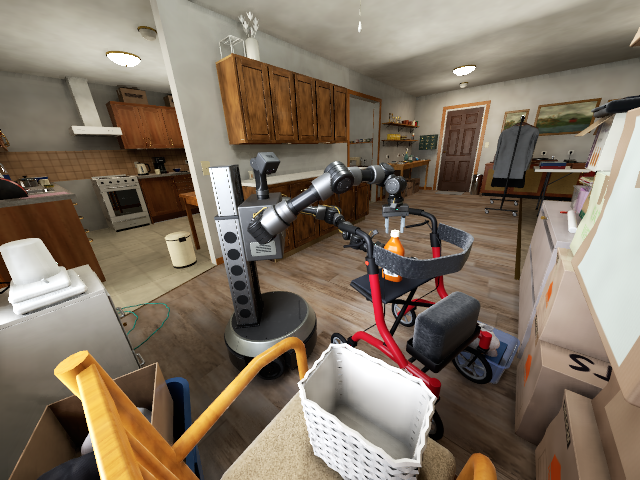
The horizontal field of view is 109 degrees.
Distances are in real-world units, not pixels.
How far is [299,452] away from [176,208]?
5230mm

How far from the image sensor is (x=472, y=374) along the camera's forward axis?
1255mm

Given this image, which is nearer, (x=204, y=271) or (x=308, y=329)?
(x=308, y=329)

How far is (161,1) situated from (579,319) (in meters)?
3.31

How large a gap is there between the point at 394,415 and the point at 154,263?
3123 millimetres

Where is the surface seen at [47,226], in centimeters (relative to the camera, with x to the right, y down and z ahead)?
(-242.4, -12.0, 204.9)

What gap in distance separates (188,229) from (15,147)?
2.61m

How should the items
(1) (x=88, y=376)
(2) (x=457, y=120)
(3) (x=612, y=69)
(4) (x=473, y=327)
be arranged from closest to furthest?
1. (1) (x=88, y=376)
2. (4) (x=473, y=327)
3. (3) (x=612, y=69)
4. (2) (x=457, y=120)

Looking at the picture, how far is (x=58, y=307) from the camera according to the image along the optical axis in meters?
0.79

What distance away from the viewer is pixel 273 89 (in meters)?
2.43

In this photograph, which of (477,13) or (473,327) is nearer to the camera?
(473,327)

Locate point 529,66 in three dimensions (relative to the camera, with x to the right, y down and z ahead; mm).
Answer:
(3778, -3129, 4154)

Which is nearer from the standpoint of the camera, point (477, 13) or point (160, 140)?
point (477, 13)

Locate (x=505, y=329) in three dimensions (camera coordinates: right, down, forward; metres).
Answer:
(1.247, 0.602, 1.548)

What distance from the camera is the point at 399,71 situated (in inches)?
160.71

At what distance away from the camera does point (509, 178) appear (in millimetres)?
3997

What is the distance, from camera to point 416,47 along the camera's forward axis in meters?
3.14

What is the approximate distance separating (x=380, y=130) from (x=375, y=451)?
5.54 m

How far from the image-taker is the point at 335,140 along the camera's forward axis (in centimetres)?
339.5

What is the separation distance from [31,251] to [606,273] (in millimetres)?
1435

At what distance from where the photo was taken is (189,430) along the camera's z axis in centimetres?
47.2

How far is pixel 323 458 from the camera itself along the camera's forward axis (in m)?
0.54

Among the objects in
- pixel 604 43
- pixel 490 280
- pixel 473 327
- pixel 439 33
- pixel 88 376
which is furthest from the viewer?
pixel 604 43
